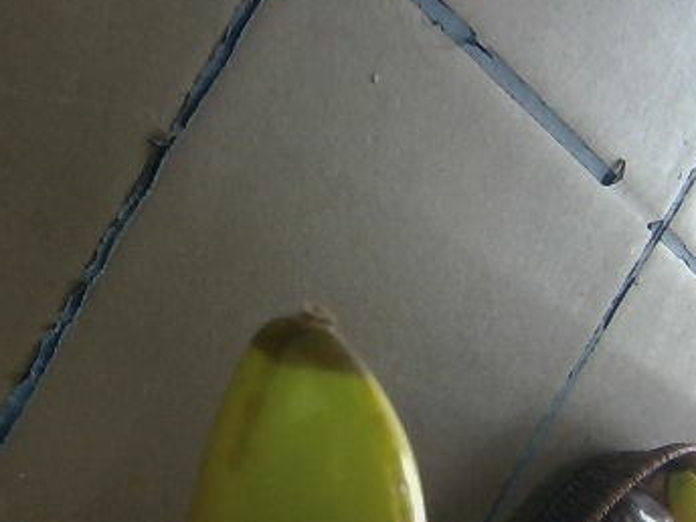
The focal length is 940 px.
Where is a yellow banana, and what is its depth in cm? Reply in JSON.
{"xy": [308, 520], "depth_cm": 17.4}
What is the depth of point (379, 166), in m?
0.431
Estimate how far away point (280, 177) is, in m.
0.396
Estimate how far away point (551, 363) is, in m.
0.594
